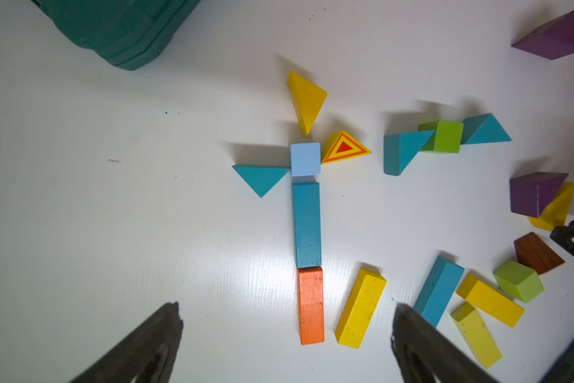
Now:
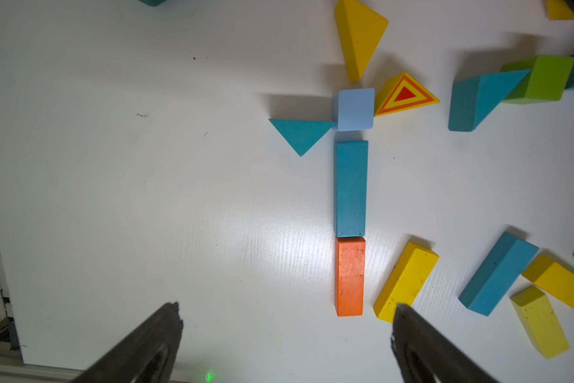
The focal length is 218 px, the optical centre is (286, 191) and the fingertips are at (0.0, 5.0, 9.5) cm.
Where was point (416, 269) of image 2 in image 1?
[368, 294]
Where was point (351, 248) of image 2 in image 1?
[310, 278]
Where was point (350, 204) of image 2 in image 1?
[306, 237]
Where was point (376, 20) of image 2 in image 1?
[318, 92]
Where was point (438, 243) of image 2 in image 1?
[385, 269]
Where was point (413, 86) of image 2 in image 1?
[350, 141]
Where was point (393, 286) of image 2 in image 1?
[350, 311]
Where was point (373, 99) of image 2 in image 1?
[319, 151]
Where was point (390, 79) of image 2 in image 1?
[333, 135]
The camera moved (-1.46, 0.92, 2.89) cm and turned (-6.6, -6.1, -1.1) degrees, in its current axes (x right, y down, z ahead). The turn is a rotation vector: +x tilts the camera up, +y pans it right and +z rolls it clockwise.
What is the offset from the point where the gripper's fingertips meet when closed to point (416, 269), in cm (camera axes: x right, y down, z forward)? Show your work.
Match in image 1: (368, 294)
Lens distortion: small
Corrected for the turn = (368, 294) rotated by (6.6, 6.1, 1.1) degrees = (389, 270)
Shift in x = 389 − 416 = -27 px
Pixels from centre = 389 − 286 = 103 px
Depth = (focal length × move right − pixels from centre × move ahead) ÷ shift = (218 × (-1.46) − 103 × 2.89) ÷ (-27) = (-318.28 − 297.67) ÷ (-27) = -615.95 ÷ (-27) = 22.8 cm
Right of the camera ≈ 13.6 cm
Down from the camera ≈ 7.7 cm
Offset = (right, down, depth) − fingertips = (13.6, 7.7, 22.8) − (0.0, 5.0, 9.5) = (13.6, 2.7, 13.3) cm
Between the fingers? no
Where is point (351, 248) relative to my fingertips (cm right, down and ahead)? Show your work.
Match in image 1: (310, 278)
Lens distortion: small
Corrected for the turn = (310, 278) rotated by (6.6, 6.1, 1.1) degrees = (331, 252)
Shift in x = 331 − 351 = -20 px
Pixels from centre = 331 − 286 = 45 px
Depth = (focal length × move right − pixels from centre × move ahead) ÷ shift = (218 × (-1.46) − 45 × 2.89) ÷ (-20) = (-318.28 − 130.05) ÷ (-20) = -448.33 ÷ (-20) = 22.4 cm
Right of the camera ≈ 6.6 cm
Down from the camera ≈ 5.5 cm
Offset = (right, down, depth) − fingertips = (6.6, 5.5, 22.4) − (0.0, 5.0, 9.5) = (6.6, 0.5, 12.9) cm
Between the fingers? no
